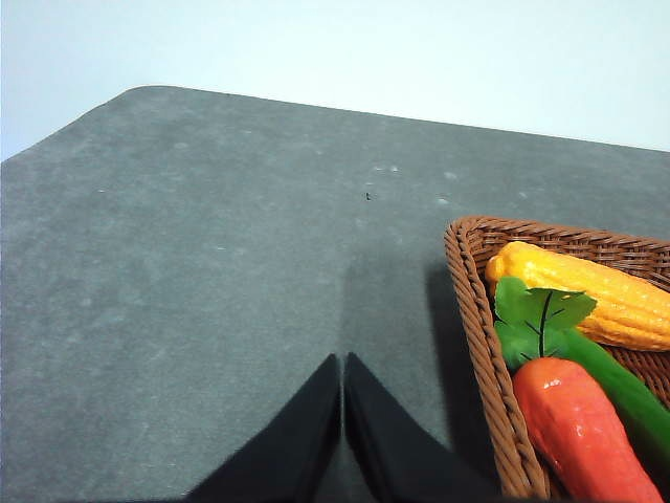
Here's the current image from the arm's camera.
Question: How far does the camera sit from the point at (268,107)? Report lengths in centimetres.
Answer: Around 69.1 cm.

Question: How far is the point at (429,228) away from the point at (575,202)? Report lengths in centimetres.
Answer: Around 20.1 cm.

Question: Looking at this photo, is the point at (429,228) farther from the camera than the point at (454,405)?
Answer: Yes.

